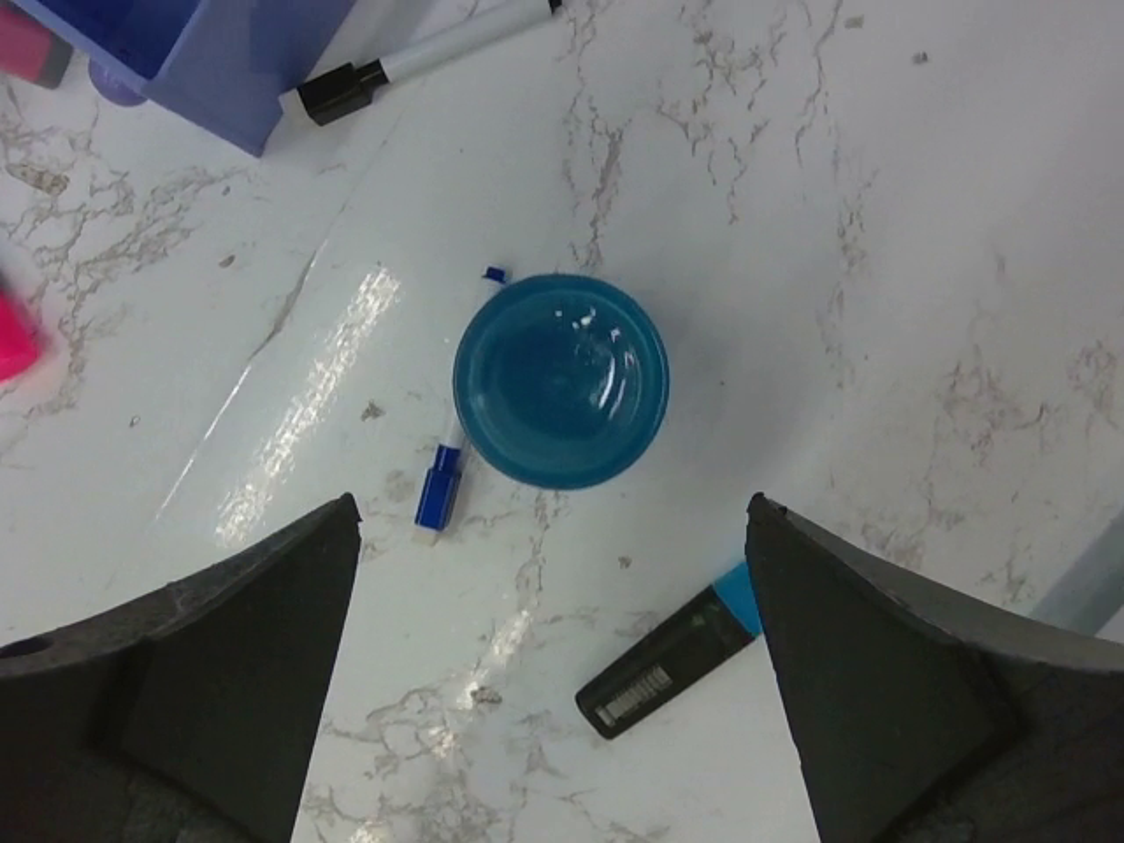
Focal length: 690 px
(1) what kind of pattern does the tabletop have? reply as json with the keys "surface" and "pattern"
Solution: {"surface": "tabletop", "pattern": "marble-like veins"}
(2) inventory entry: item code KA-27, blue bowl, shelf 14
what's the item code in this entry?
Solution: KA-27
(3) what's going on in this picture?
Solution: a gripper is held open above a pale table with a blue bowl, a couple of markers and a few other small things on it.
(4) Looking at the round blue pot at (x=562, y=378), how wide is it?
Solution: 6.4 cm
